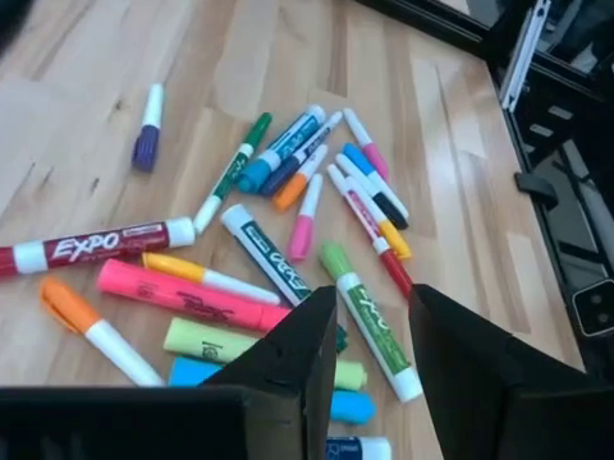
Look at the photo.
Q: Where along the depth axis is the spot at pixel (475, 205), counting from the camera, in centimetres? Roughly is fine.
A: 42 centimetres.
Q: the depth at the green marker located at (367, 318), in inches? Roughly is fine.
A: 11 inches.
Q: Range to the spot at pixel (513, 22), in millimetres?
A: 565 millimetres.
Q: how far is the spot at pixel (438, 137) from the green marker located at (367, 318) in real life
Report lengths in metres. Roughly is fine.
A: 0.26 metres.
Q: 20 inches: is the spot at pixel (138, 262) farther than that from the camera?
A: No.
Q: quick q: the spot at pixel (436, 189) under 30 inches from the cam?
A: Yes.
